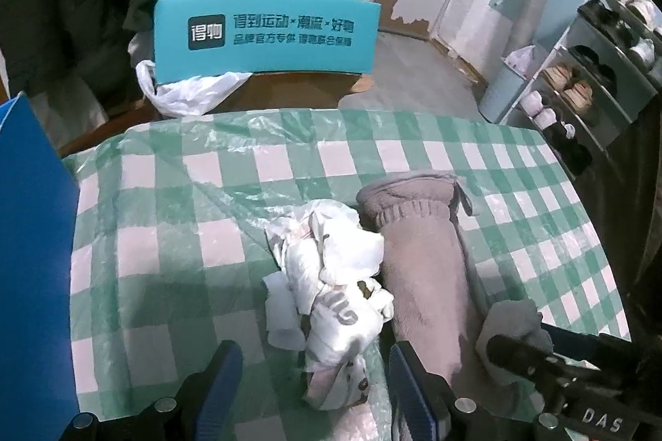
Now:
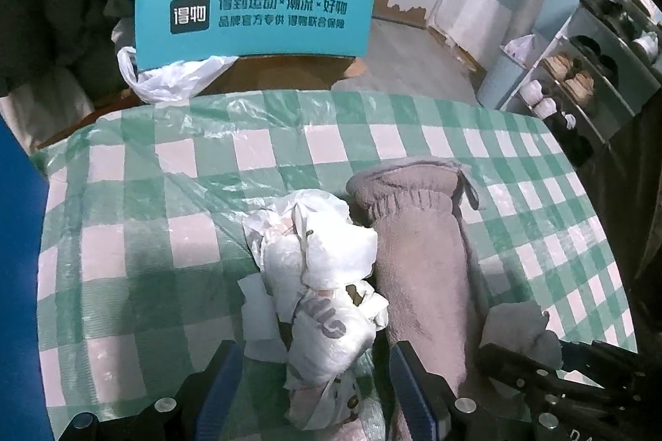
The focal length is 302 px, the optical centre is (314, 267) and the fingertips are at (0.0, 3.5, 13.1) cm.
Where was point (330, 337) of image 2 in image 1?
[344, 324]
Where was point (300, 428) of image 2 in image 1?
[316, 409]
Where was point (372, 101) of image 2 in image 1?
[378, 118]
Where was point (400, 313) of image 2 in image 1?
[404, 306]
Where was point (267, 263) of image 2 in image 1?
[288, 263]
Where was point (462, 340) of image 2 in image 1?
[462, 332]
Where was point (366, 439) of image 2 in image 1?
[374, 421]
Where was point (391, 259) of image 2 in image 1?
[396, 259]
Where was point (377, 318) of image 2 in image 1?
[384, 310]
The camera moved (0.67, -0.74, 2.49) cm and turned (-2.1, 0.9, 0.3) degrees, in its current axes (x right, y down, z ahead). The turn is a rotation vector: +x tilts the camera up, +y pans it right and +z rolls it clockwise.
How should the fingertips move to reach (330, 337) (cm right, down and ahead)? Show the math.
Same point in image 1: (344, 324)
Lens distortion: small
With the camera's turn undone = (344, 324) rotated by (2.1, -0.9, -0.3) degrees = (339, 312)
Shift in y = 312 - 337 = -25 px
Pixels from centre = 312 - 267 = 45 px
Depth = (focal length * move down - pixels from centre * move ahead) / shift = (302 * (-0.74) - 45 * 2.49) / (-25) = (-223.48 - 112.05) / (-25) = -335.53 / (-25) = 13.4 cm
Right of the camera = (x - centre x) * depth / focal length = (330 - 314) * 13.4 / 302 = 0.7 cm
Down from the camera = (y - centre y) * depth / focal length = (337 - 267) * 13.4 / 302 = 3.1 cm
Offset = (right, down, depth) - fingertips = (0.7, 3.1, 13.4) - (0.0, 3.5, 13.1) = (0.7, -0.4, 0.3) cm
Between the fingers? yes
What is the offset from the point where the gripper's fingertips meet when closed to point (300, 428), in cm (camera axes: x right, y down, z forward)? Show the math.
Same point in image 1: (316, 409)
Lens distortion: too large to triangulate
Estimated depth: about 14.2 cm
Right of the camera: about -0.7 cm
Down from the camera: about 8.5 cm
Offset = (right, down, depth) - fingertips = (-0.7, 8.5, 14.2) - (0.0, 3.5, 13.1) = (-0.7, 5.0, 1.1) cm
Between the fingers? no
